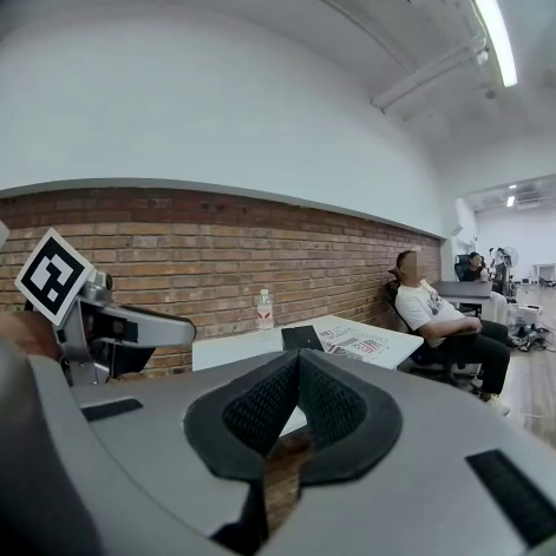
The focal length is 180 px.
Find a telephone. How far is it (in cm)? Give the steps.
Position in the image: (301, 339)
Edge pixels: (282, 337), (318, 337)
Size in the image = 318 - 282 = 36 px
Real size ≈ 12.1 cm
Depth = focal length * real size / size in the image = 180 * 12.1 / 36 = 60.5 cm
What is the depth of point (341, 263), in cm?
122.5
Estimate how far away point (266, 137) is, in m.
0.814
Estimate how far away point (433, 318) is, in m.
1.039
